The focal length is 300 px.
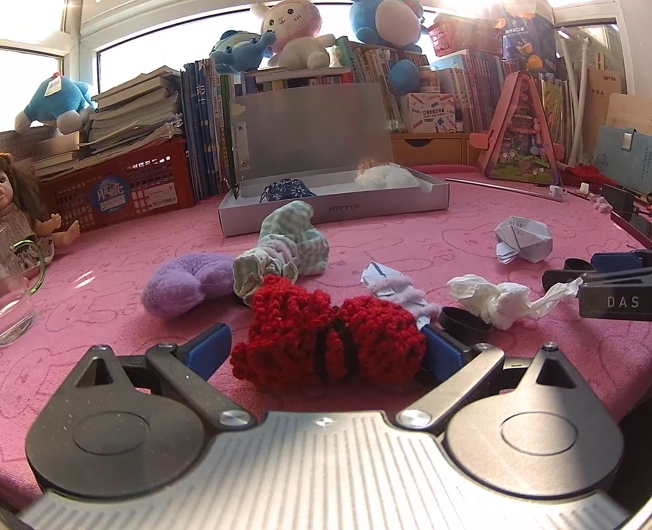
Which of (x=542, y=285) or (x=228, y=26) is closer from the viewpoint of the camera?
(x=542, y=285)

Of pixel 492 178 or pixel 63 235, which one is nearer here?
pixel 63 235

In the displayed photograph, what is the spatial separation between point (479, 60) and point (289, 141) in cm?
55.7

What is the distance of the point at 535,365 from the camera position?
0.076 m

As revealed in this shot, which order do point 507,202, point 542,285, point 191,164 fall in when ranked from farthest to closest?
point 191,164 > point 507,202 > point 542,285

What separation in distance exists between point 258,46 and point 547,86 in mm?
761

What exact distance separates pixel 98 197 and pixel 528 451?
72.3 cm

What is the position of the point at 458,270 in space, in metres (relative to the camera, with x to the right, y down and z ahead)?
(0.109, 0.012, 0.236)

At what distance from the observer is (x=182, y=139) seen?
51.1 cm

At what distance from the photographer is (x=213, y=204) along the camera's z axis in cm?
55.3

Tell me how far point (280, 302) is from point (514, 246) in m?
0.219

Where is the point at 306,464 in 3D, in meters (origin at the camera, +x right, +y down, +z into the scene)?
(-0.004, 0.038, 0.046)

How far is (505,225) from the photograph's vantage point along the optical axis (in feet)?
0.815

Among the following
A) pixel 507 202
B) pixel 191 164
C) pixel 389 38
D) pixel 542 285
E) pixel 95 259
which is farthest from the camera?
pixel 389 38

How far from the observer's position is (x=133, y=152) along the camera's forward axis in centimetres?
49.1

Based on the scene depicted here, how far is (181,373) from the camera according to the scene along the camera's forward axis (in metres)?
0.076

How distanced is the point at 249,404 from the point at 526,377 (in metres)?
0.122

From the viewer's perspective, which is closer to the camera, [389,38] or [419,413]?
[419,413]

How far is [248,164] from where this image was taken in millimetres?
557

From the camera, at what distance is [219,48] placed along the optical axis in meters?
0.552

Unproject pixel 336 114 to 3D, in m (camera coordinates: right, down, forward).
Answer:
(0.022, -0.287, 0.573)

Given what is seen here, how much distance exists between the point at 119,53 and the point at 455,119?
3.122 ft

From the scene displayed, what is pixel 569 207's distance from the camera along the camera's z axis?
1.230 ft
